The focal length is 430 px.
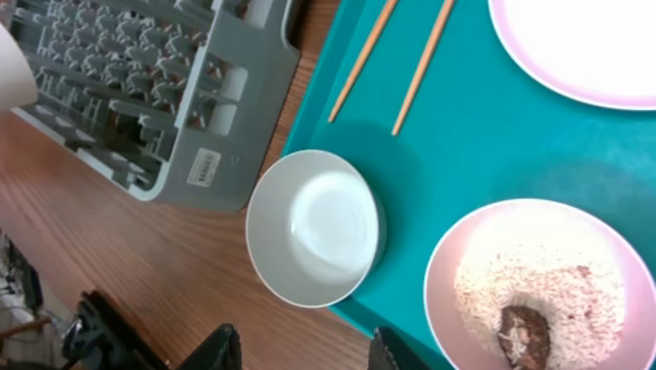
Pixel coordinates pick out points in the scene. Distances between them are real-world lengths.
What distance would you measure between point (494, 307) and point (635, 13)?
20.0cm

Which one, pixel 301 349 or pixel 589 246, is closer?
pixel 589 246

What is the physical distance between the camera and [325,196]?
369mm

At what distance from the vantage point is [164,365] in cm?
46.2

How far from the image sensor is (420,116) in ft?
1.115

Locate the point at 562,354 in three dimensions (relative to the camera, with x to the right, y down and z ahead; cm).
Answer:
(14.0, 10.2, 26.3)

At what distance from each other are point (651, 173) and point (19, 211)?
2.677ft

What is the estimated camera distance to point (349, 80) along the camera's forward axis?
370 millimetres

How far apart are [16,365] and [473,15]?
1.583ft

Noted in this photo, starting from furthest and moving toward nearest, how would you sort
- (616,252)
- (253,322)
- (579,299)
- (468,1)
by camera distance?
1. (253,322)
2. (468,1)
3. (579,299)
4. (616,252)

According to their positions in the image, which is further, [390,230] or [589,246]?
[390,230]

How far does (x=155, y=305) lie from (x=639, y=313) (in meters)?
0.446

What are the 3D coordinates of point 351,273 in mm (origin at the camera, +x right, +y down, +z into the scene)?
(18, 71, 344)

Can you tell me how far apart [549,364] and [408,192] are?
14.5 cm

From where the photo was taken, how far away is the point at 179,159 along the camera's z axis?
34.5 cm

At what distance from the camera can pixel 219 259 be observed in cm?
43.8

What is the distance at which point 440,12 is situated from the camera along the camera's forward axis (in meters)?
0.335

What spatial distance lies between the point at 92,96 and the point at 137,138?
0.377ft

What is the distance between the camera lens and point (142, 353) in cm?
46.5

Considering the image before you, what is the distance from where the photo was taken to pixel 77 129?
48.8 centimetres

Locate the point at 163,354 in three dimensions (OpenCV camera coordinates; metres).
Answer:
(-0.185, 0.191, 0.469)

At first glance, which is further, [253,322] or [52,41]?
[52,41]

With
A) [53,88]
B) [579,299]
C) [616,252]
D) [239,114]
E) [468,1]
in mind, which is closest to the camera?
[616,252]
